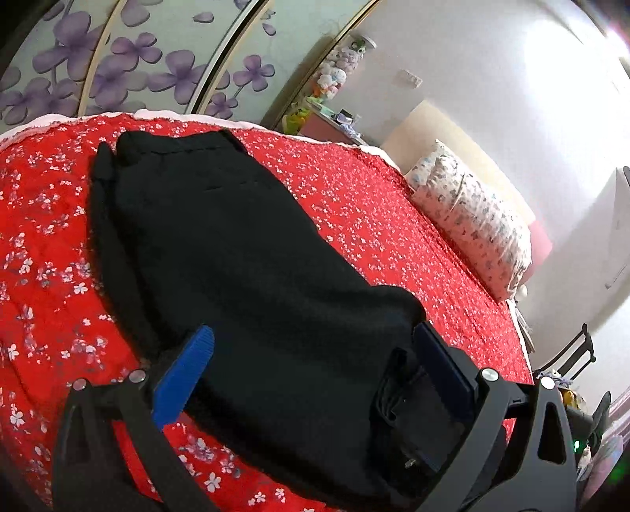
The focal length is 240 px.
Measured in 3D, the distance from the pillow at (468, 220) to the black pants at (252, 271) is 40.2 inches.
For the black pants at (252, 271) versus the pillow at (468, 220), the deeper object is the pillow.
Of the two, the point at (287, 281) and the point at (505, 209), the one nearest the camera is the point at (287, 281).
In this image, the point at (412, 162) is behind the point at (176, 82) by roughly 21.4 inches.
The point at (381, 95) lies at roughly 58.8 inches from the camera.
Looking through the camera, the point at (246, 82) is about 51.0 inches away.
The point at (246, 82) and the point at (505, 209) are 68.2 inches apart.
Looking through the camera, the point at (326, 379) is about 6.2 inches away.
